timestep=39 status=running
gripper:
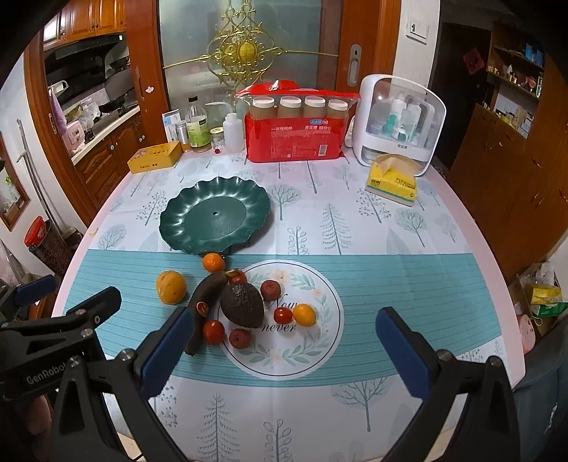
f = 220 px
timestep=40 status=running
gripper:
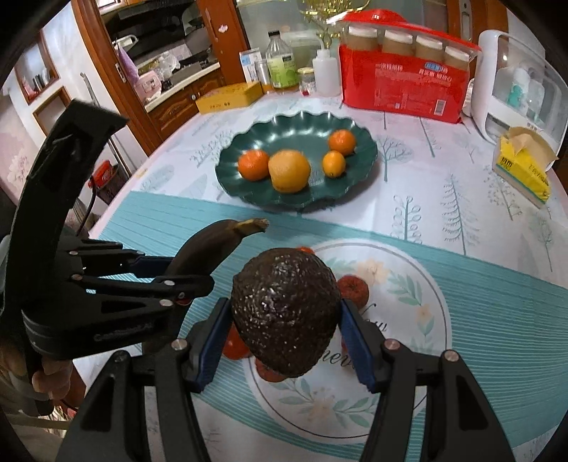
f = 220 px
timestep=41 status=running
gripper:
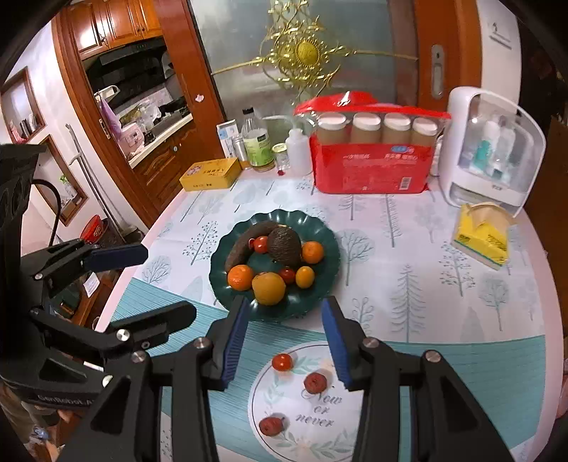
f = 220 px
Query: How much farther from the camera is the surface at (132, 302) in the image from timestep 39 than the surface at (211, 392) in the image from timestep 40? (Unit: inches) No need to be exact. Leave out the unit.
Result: 6
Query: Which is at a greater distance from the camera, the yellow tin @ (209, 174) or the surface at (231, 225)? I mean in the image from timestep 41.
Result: yellow tin @ (209, 174)
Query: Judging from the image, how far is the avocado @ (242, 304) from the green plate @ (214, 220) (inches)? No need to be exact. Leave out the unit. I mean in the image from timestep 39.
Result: 9
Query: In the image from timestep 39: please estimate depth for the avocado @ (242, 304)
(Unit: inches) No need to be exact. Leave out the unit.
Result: 11
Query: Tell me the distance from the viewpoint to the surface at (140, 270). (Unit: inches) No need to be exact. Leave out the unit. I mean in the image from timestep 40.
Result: 6
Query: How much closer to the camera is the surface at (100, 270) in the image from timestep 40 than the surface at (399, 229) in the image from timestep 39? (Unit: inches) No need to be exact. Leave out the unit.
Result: 13
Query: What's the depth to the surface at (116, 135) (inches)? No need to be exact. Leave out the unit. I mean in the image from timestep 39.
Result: 45
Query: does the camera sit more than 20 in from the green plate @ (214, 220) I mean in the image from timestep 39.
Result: No.
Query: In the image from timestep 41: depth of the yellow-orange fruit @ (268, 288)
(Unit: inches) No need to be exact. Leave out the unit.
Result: 13
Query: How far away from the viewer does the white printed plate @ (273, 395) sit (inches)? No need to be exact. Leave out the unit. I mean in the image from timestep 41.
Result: 10
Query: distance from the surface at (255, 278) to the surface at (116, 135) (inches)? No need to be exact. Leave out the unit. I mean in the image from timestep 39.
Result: 68
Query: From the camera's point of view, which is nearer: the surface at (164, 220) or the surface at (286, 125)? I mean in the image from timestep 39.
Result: surface at (164, 220)
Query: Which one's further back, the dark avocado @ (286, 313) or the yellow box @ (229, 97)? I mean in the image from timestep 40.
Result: yellow box
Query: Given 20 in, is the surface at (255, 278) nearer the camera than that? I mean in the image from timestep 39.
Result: Yes.
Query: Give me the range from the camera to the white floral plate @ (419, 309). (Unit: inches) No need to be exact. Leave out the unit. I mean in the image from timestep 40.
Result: 7
